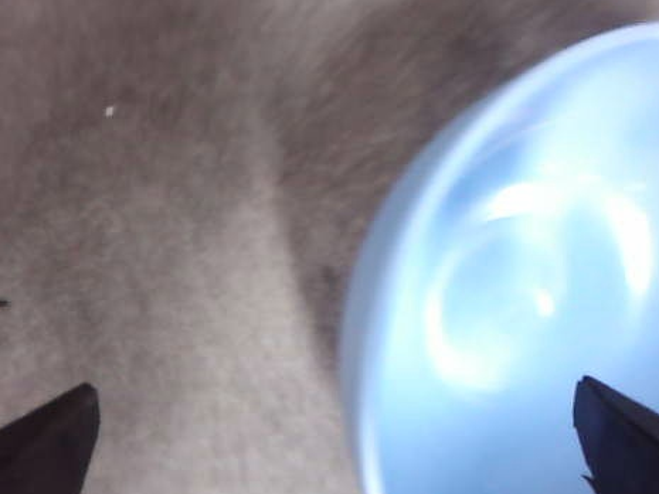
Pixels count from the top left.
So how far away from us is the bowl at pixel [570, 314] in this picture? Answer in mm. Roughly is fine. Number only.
171
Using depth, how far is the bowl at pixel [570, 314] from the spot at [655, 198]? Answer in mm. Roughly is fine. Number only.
37
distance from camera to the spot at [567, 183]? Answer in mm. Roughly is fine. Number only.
164
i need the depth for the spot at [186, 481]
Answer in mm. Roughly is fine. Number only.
157
